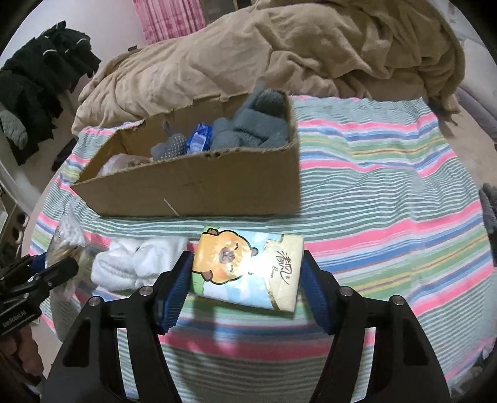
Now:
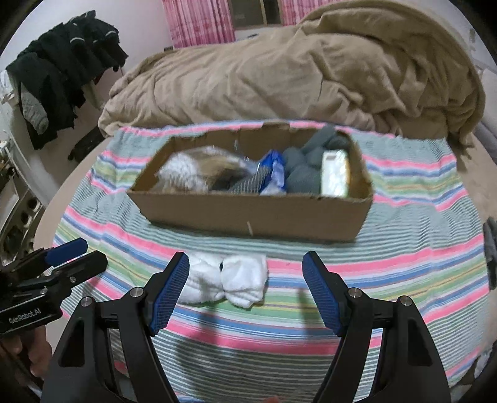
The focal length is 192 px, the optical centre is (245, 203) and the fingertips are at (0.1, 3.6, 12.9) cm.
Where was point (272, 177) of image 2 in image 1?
[191, 147]
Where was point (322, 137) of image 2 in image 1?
[252, 97]
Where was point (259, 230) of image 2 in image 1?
[186, 210]
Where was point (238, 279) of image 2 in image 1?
[147, 263]
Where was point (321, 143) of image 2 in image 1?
[250, 103]
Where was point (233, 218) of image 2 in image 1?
[157, 198]
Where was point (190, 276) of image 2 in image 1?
[108, 261]
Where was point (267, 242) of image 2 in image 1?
[191, 223]
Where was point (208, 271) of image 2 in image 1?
[121, 256]
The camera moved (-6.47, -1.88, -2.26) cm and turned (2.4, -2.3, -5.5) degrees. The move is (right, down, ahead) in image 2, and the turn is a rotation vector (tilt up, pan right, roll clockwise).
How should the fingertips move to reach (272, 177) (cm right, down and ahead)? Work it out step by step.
In image 1: (191, 147)
Lens distortion: small
With the camera's turn undone = (191, 147) rotated by (-2.4, 2.3, 5.5) degrees = (205, 152)
Parallax in x = 205 - 272 = -67 px
Pixels from centre = 205 - 245 = -40 px
Depth = (focal length · move right - pixels from centre · move ahead) / parallax = (192 · (-6.47) - (-40) · (-2.26)) / (-67) = (-1242.24 - 90.4) / (-67) = -1332.64 / (-67) = 19.9 cm
Right of the camera = (x - centre x) · depth / focal length = (272 - 245) · 19.9 / 192 = 2.8 cm
Down from the camera = (y - centre y) · depth / focal length = (177 - 203) · 19.9 / 192 = -2.7 cm
Offset = (right, down, depth) - fingertips = (2.8, -2.7, 19.9) - (0.1, 3.6, 12.9) = (2.7, -6.3, 7.0) cm
Between the fingers? no
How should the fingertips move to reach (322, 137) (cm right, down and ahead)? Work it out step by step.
In image 1: (252, 97)
Lens distortion: too large to triangulate
Estimated depth ≈ 20.1 cm
Right of the camera ≈ 8.9 cm
Down from the camera ≈ -7.7 cm
Offset = (right, down, depth) - fingertips = (8.9, -7.7, 20.1) - (0.1, 3.6, 12.9) = (8.8, -11.3, 7.2) cm
Between the fingers? no
